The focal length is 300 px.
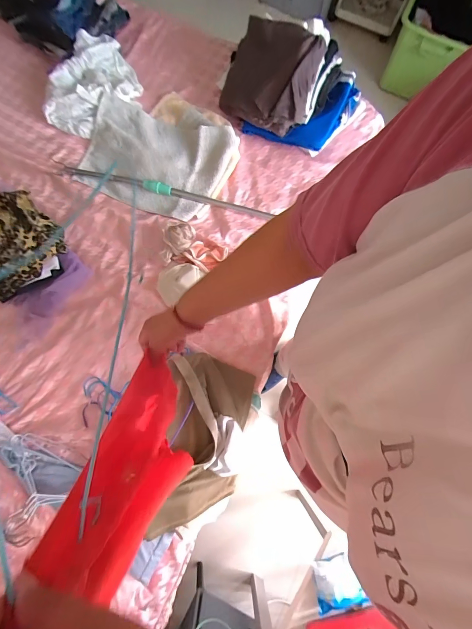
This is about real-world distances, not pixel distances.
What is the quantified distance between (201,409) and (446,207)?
715mm

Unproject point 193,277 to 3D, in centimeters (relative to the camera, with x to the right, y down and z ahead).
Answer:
(-12.1, -10.5, 86.0)

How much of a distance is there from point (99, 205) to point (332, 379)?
95.1 centimetres

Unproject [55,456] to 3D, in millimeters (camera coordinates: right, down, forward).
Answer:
(-477, 377, 794)

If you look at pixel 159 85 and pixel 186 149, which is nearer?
pixel 186 149

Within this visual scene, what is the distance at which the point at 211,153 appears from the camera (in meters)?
0.95

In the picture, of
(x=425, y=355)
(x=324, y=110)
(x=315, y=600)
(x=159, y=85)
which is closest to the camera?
(x=425, y=355)

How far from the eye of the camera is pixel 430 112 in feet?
0.62

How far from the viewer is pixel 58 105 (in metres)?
0.99

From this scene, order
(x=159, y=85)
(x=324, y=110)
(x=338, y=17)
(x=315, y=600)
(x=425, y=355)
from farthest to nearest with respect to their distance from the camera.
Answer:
1. (x=338, y=17)
2. (x=159, y=85)
3. (x=324, y=110)
4. (x=315, y=600)
5. (x=425, y=355)

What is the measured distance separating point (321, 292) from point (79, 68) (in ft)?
4.18

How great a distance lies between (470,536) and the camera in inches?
5.99

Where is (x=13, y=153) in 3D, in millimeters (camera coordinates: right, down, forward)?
(-724, -526, 977)

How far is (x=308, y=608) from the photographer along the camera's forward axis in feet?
2.48

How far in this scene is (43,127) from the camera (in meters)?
1.02

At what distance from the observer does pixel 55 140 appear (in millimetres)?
1015

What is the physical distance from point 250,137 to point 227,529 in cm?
145.4

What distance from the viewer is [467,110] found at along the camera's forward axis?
0.17 m

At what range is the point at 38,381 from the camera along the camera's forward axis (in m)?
0.83

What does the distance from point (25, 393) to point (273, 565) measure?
108.8 centimetres

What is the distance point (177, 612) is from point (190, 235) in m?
1.31

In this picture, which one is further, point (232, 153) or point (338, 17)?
point (338, 17)

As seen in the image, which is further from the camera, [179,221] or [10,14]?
[10,14]
